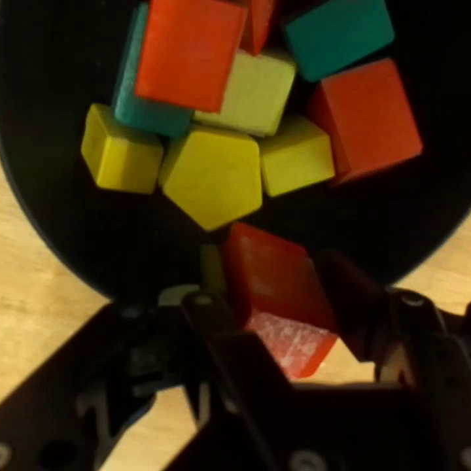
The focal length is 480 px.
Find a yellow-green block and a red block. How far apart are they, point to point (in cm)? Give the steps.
Yellow-green block: pixel (256, 91), depth: about 17.2 cm
Red block: pixel (281, 280), depth: about 14.9 cm
Offset in the image plane: about 6.6 cm
Depth offset = 17.2 - 14.9 = 2.3 cm
Straight-line distance = sqrt(offset in the image plane^2 + depth offset^2) = sqrt(6.6^2 + 2.3^2) = 7.0 cm
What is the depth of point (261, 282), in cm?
14.5
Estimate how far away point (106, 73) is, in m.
0.193
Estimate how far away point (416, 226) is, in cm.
18.4
